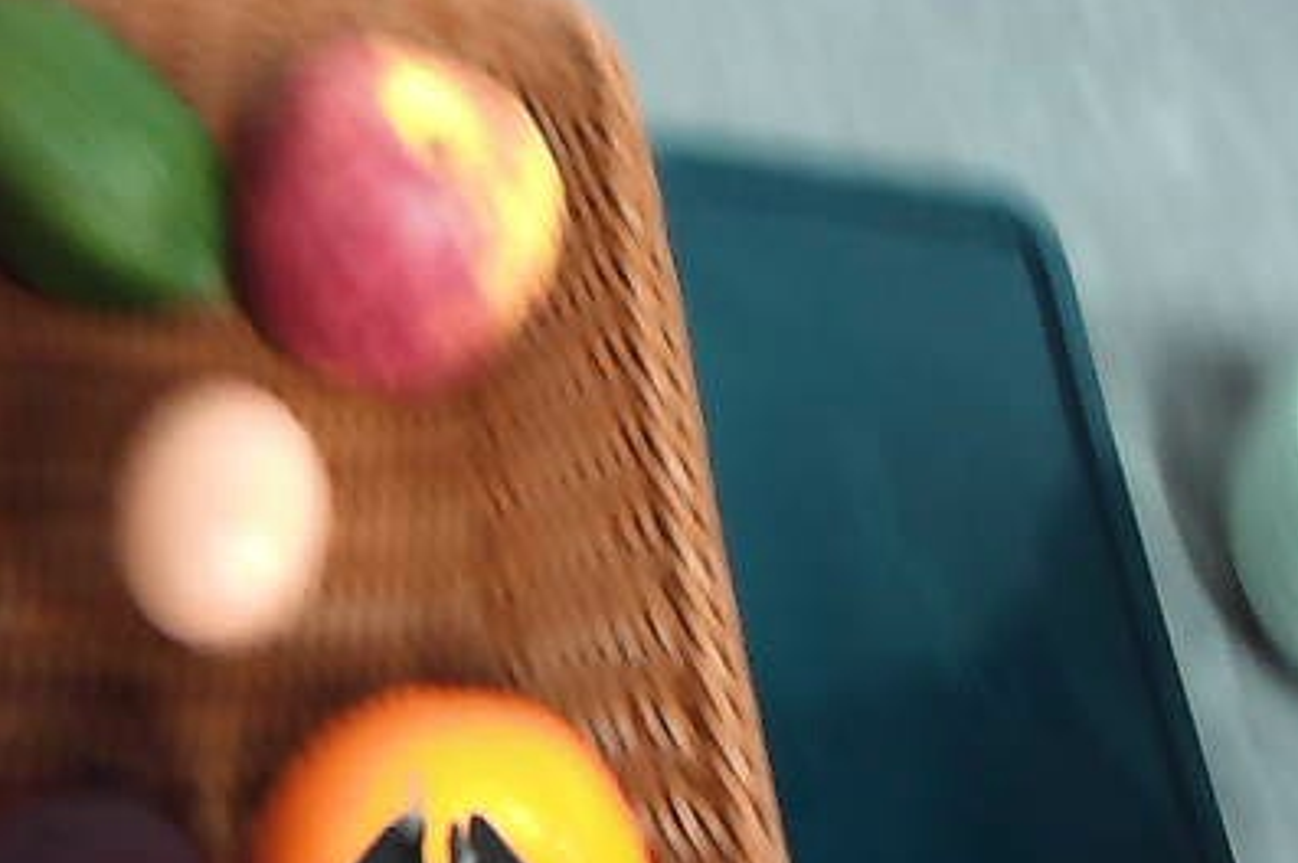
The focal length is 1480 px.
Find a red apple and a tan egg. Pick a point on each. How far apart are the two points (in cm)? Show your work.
Red apple: at (397, 207), depth: about 31.3 cm
Tan egg: at (223, 478), depth: about 30.7 cm
Gap across the image: about 6.8 cm
Depth gap = 31.3 - 30.7 = 0.6 cm
Distance = sqrt(gap across the image^2 + depth gap^2) = sqrt(6.8^2 + 0.6^2) = 6.8 cm
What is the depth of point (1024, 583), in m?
0.437
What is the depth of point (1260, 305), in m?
0.530
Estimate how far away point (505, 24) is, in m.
0.376
